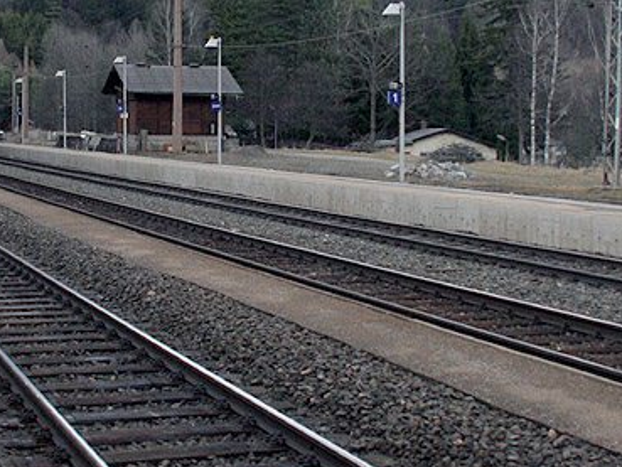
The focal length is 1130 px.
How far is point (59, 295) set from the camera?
14084 millimetres

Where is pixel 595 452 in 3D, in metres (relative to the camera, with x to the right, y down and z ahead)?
(1.88, 1.44, 7.83)

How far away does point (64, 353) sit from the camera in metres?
10.8

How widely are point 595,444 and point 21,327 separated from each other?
21.4 feet

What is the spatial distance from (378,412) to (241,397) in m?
1.05

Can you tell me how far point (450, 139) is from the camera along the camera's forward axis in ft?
263

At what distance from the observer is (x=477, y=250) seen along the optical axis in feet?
65.6

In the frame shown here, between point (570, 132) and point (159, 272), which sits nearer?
point (159, 272)

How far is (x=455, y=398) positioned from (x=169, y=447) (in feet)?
8.59

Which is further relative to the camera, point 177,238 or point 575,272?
point 177,238

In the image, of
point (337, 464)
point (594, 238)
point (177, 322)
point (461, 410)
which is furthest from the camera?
point (594, 238)

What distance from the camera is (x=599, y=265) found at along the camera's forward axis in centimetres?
1791

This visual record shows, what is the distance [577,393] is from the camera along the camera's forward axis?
9.43 metres

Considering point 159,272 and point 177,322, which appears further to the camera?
point 159,272

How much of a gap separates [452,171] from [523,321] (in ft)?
120

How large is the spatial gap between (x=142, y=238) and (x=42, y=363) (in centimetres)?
1100

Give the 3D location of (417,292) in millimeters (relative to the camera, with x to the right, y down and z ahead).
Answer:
(1351, 742, 14793)

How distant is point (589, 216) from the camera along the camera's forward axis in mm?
19824

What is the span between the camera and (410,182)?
127 feet

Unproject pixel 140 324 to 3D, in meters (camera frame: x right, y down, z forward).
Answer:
(-1.90, 1.01, 12.59)

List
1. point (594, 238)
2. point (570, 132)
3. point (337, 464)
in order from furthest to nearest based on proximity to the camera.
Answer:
point (570, 132) → point (594, 238) → point (337, 464)

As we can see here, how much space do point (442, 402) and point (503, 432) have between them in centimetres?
93

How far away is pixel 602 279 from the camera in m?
15.8
